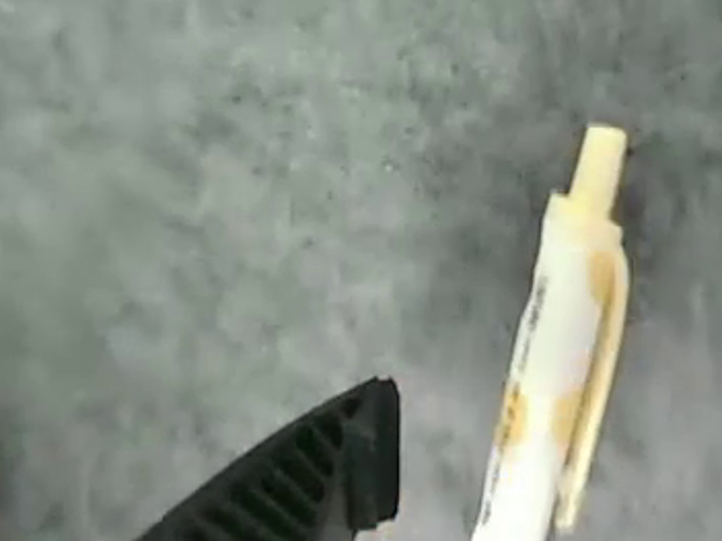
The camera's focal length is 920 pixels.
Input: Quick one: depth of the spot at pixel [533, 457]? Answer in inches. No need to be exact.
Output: about 5in
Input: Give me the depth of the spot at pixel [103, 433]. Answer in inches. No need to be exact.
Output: about 6in
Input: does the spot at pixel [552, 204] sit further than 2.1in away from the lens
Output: yep
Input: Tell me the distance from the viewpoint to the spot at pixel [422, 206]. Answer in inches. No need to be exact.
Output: about 5in
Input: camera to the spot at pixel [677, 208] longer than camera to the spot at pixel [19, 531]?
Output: nope
